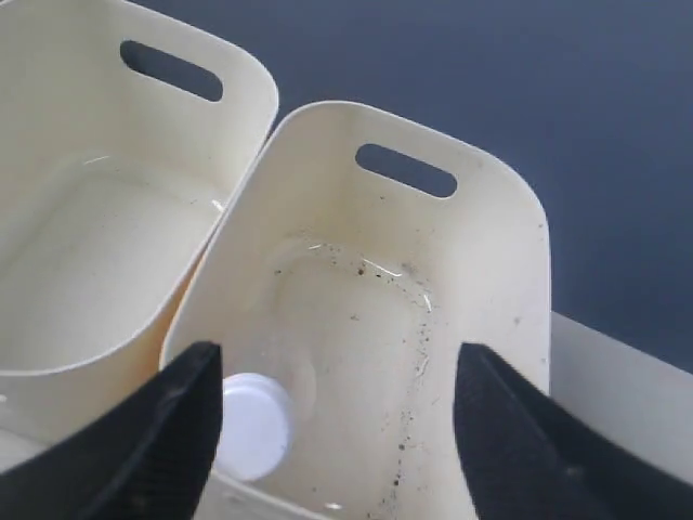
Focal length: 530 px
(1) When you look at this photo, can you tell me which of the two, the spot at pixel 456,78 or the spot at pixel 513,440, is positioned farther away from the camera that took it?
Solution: The spot at pixel 456,78.
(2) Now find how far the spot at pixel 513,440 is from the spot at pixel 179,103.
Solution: 36.4 cm.
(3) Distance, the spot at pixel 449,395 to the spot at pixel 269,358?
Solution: 13.5 cm.
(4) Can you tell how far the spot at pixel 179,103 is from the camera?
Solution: 39.3 cm.
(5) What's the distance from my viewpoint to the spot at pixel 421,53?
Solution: 37.4 cm.
